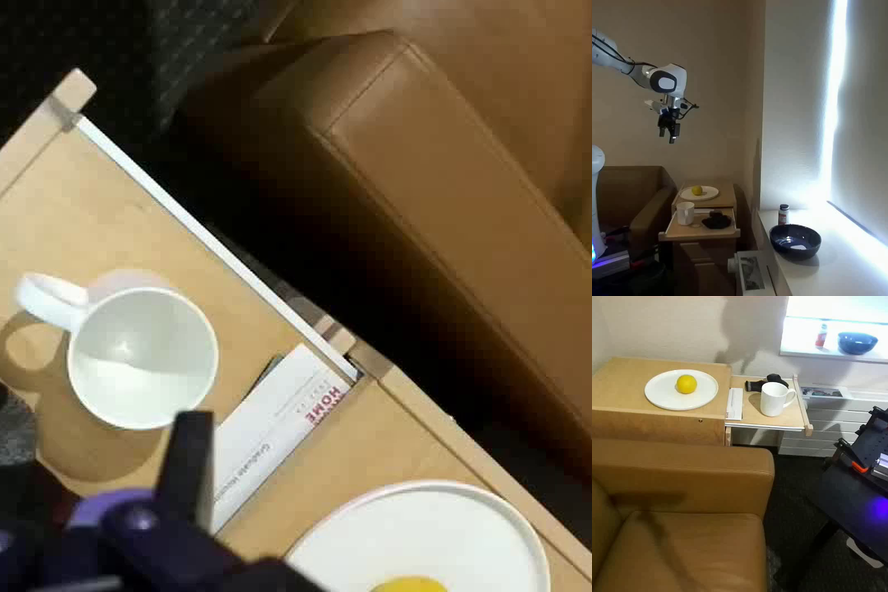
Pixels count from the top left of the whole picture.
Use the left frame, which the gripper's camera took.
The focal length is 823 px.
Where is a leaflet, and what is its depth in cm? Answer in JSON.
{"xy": [271, 428], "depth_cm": 62.5}
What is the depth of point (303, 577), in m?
0.095
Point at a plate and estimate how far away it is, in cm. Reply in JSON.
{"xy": [463, 529], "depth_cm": 64.6}
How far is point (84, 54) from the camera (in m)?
1.184
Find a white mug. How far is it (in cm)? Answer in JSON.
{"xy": [144, 359], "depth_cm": 56.9}
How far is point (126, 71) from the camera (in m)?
1.204
